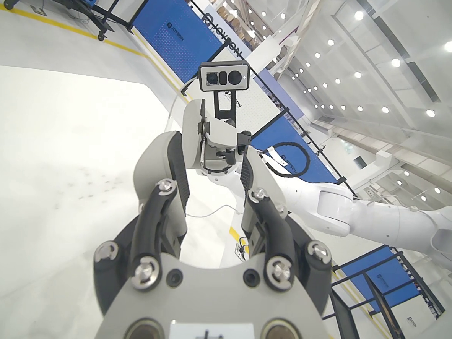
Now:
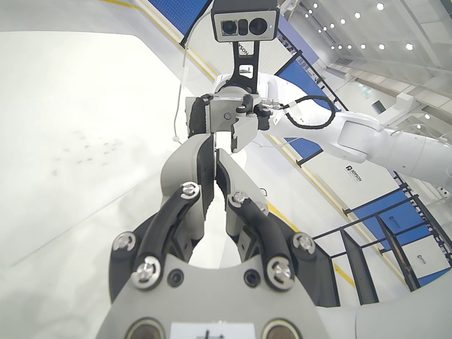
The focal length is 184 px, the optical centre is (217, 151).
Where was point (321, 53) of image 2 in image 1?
[306, 110]
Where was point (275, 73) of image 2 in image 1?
[265, 125]
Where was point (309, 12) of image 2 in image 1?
[295, 75]
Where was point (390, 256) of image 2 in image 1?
[379, 318]
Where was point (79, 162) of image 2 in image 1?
[81, 198]
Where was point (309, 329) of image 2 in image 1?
on the gripper
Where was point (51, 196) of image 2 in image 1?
[50, 229]
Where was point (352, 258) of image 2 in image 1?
[341, 320]
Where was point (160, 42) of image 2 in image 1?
[162, 88]
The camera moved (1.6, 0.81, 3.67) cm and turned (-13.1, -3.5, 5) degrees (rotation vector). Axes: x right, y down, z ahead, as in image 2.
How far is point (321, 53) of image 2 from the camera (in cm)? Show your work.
In image 1: (306, 110)
Lens distortion: small
Corrected for the turn = (306, 110) rotated by (13.1, 3.5, -5) degrees = (323, 51)
Disparity in x = 323 - 321 = 2 px, too small to triangulate
Depth ≈ 646.0 cm
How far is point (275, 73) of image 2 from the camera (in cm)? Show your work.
In image 1: (265, 125)
Lens distortion: small
Corrected for the turn = (265, 125) rotated by (13.1, 3.5, -5) degrees = (276, 74)
Disparity in x = 276 - 275 = 1 px, too small to triangulate
Depth ≈ 278.7 cm
